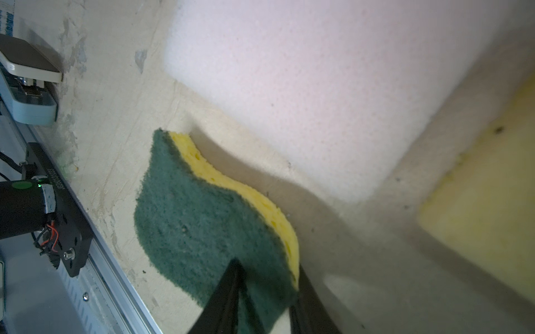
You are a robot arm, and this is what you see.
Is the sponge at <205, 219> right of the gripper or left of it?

left

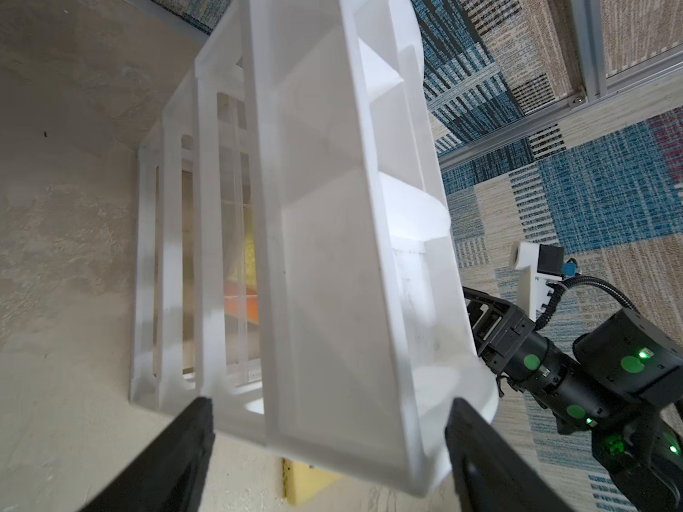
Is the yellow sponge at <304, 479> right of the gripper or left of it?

left

